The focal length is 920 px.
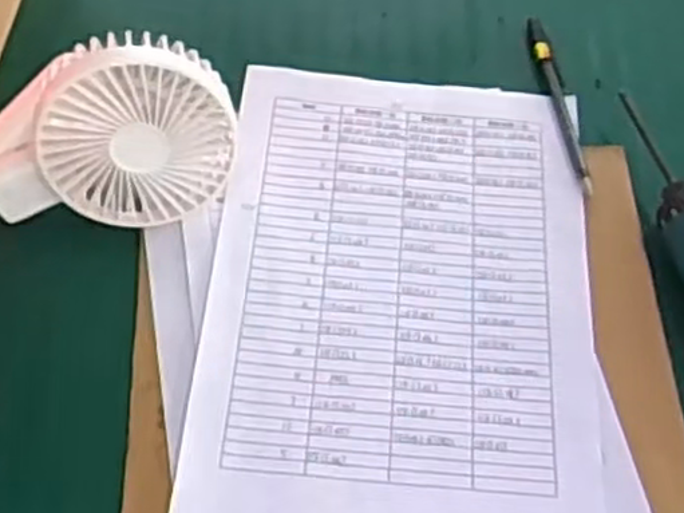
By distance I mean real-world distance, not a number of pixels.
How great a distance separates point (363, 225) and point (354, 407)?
0.117 m

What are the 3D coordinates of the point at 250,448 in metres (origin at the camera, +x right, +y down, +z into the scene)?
(-0.046, 0.097, 0.463)

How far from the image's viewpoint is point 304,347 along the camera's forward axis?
501 millimetres

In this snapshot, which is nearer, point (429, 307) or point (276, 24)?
point (429, 307)

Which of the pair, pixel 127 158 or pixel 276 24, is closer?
pixel 127 158

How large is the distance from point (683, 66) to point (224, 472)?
42.5 cm

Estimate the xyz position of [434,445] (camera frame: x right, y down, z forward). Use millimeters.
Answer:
(48, 97, 471)

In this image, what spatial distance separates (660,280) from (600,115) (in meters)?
0.133

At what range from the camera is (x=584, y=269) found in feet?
1.742

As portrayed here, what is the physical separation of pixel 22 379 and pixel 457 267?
247mm

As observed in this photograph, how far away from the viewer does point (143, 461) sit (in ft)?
1.510

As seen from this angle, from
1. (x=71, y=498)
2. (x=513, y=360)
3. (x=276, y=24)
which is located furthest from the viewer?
(x=276, y=24)

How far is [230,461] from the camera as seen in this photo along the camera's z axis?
18.03 inches

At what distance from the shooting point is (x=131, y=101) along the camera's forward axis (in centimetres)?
47.3

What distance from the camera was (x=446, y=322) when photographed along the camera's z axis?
512 mm

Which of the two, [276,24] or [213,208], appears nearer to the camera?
[213,208]

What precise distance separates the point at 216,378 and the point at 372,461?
9.3 centimetres

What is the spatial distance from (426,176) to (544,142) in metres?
0.079

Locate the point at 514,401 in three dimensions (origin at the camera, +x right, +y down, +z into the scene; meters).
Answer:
(0.092, 0.077, 0.488)

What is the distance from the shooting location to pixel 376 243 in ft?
1.769

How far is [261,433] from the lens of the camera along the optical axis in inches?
18.45

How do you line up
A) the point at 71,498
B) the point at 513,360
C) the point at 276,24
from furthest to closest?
the point at 276,24 > the point at 513,360 > the point at 71,498

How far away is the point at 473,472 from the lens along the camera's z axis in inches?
18.30
